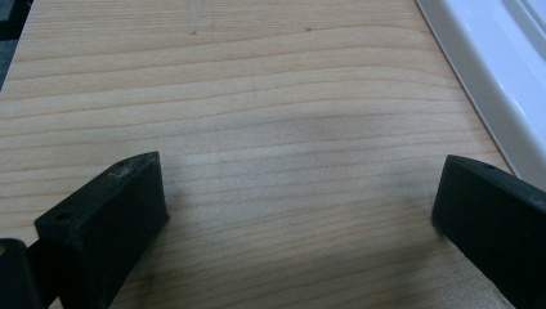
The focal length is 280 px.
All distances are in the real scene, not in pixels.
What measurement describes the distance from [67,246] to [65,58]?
0.350 ft

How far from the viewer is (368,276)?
0.09 meters

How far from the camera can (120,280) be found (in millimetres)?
68

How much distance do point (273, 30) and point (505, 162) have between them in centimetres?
11.1

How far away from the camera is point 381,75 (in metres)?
0.12

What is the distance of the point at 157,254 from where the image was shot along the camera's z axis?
0.297ft

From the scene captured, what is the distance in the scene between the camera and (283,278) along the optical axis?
3.45 inches

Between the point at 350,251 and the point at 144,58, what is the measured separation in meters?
0.12

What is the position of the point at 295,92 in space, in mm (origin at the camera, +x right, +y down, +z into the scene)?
(9, -26, 118)

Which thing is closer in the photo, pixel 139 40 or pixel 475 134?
pixel 475 134

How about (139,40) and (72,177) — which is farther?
(139,40)

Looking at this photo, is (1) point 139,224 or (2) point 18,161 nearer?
(1) point 139,224

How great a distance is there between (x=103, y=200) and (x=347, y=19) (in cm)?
13.0

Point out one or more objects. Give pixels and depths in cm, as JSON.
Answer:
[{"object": "lid", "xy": [489, 77], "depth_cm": 11.2}]

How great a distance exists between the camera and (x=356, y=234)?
0.09 metres

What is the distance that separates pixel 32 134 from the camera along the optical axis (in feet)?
0.36

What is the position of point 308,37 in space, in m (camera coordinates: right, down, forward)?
(0.017, -0.055, 0.131)

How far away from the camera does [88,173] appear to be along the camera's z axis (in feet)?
0.34
